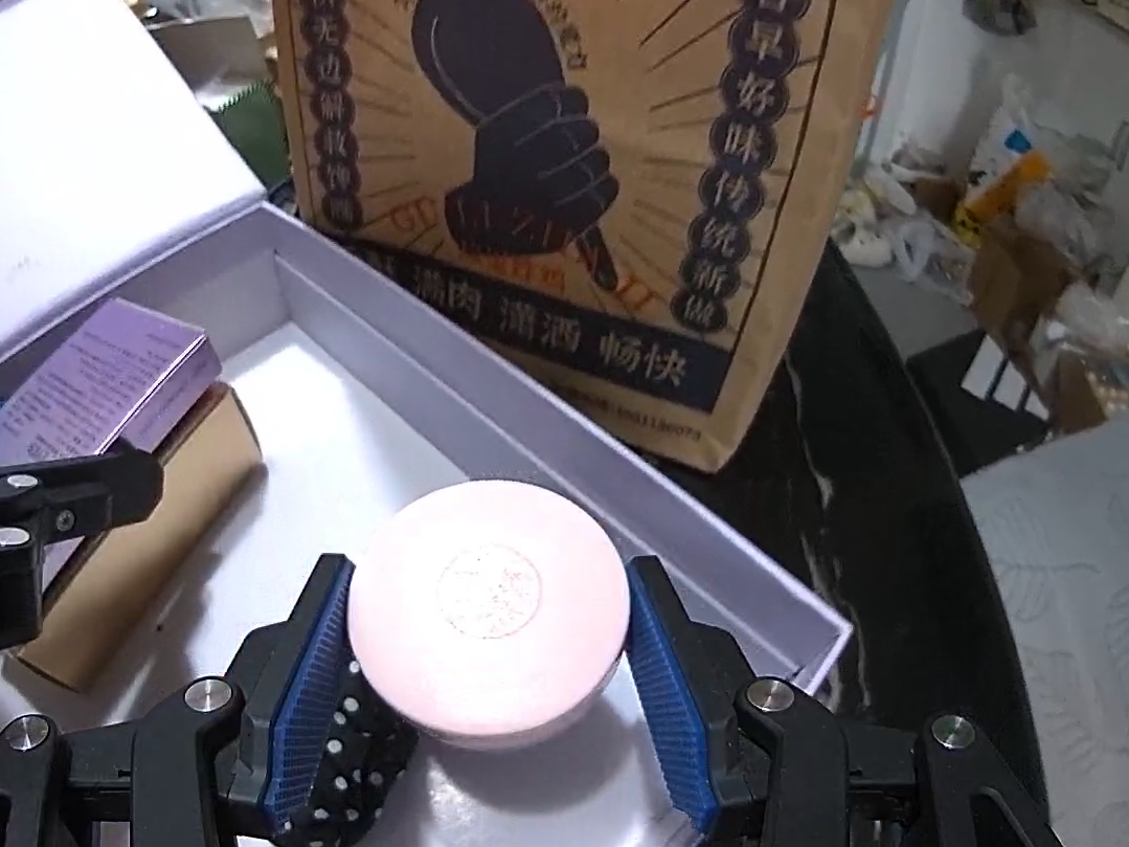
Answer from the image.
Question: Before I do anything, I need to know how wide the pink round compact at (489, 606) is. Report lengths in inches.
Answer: around 1.9 in

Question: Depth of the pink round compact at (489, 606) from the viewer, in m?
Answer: around 0.104 m

